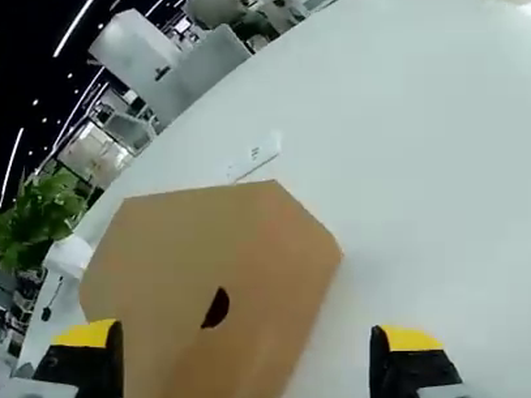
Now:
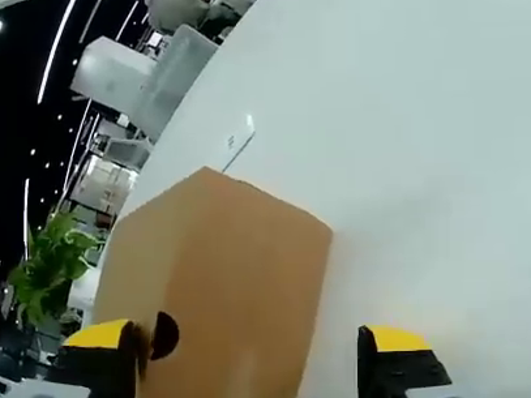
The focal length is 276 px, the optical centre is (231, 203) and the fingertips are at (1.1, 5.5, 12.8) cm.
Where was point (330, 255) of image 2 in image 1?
[337, 273]
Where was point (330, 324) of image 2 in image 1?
[328, 330]
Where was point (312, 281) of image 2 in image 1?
[321, 290]
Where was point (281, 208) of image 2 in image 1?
[315, 225]
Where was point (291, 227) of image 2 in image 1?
[316, 242]
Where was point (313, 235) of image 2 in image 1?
[330, 253]
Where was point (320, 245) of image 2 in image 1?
[332, 262]
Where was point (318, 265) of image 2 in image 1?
[328, 278]
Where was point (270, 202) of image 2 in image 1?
[307, 220]
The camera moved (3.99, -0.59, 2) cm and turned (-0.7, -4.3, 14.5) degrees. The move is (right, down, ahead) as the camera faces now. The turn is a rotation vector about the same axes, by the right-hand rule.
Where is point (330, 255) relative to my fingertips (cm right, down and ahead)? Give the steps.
In image 1: (337, 273)
Lens distortion: too large to triangulate
Depth: about 15.6 cm
Right of the camera: about 5.9 cm
Down from the camera: about 3.1 cm
From the fingertips = (right, down, depth) - fingertips = (5.9, 3.1, 15.6) - (1.1, 5.5, 12.8) = (4.8, -2.4, 2.8) cm
Is that point where the fingertips would close? no
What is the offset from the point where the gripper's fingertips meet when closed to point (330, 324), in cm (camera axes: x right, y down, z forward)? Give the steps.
In image 1: (328, 330)
Lens distortion: too large to triangulate
Depth: about 13.5 cm
Right of the camera: about 5.5 cm
Down from the camera: about 6.7 cm
From the fingertips = (right, down, depth) - fingertips = (5.5, 6.7, 13.5) - (1.1, 5.5, 12.8) = (4.4, 1.2, 0.7) cm
Is that point where the fingertips would close? maybe
